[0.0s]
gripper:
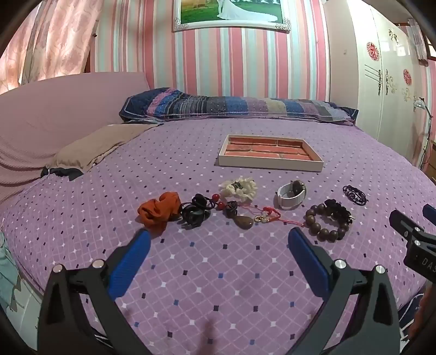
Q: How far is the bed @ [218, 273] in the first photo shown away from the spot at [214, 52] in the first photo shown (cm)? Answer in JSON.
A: {"estimate_cm": 200.2}
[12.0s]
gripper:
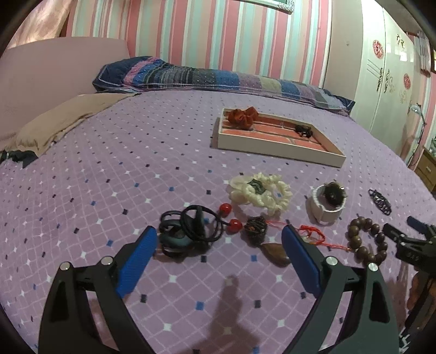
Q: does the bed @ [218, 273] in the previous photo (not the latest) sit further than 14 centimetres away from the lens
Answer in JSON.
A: {"estimate": true}
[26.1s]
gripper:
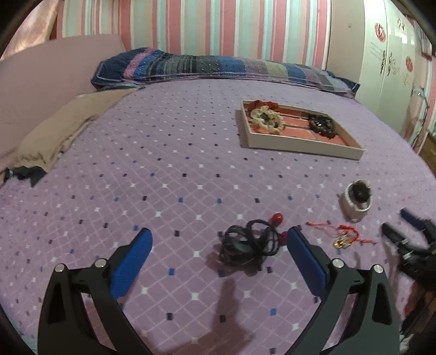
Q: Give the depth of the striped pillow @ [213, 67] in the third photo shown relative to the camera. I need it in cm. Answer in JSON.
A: {"estimate_cm": 92.1}
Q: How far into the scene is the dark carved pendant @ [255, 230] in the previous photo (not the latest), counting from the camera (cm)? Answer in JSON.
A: {"estimate_cm": 17.6}
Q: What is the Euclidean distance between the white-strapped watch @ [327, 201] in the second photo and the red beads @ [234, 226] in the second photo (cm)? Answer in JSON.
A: {"estimate_cm": 17.9}
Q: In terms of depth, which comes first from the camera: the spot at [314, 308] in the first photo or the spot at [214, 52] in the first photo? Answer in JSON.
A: {"estimate": "spot at [314, 308] in the first photo"}
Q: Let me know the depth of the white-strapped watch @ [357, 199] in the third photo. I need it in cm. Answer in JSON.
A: {"estimate_cm": 23.3}
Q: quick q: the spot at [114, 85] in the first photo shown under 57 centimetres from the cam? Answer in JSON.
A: {"estimate": false}
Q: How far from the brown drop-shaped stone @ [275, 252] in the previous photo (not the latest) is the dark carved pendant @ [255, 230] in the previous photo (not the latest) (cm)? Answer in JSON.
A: {"estimate_cm": 3.4}
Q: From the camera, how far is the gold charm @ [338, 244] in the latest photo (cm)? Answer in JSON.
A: {"estimate_cm": 17.4}
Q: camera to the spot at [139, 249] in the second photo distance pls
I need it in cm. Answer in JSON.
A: {"estimate_cm": 8.1}
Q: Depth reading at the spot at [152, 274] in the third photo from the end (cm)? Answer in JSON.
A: {"estimate_cm": 21.0}
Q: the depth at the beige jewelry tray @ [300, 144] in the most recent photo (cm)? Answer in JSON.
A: {"estimate_cm": 32.3}
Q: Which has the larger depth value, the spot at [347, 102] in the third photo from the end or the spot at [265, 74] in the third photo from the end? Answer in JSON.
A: {"estimate": "spot at [265, 74] in the third photo from the end"}
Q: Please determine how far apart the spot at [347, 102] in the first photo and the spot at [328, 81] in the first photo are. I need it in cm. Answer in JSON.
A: {"estimate_cm": 47.8}
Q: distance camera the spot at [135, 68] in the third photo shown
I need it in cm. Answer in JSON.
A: {"estimate_cm": 89.4}
